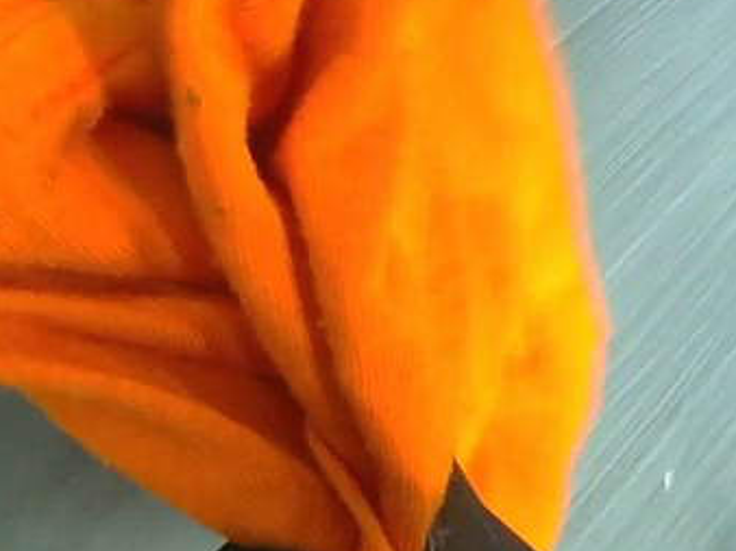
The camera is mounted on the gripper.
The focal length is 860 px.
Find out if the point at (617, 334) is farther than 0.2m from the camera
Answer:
yes
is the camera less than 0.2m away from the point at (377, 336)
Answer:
yes
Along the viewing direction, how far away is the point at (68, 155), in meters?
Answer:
0.122
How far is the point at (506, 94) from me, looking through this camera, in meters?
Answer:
0.231
